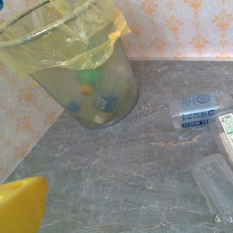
- distance, fingertips to the yellow bag at pixel (x=78, y=58): 12.3 in
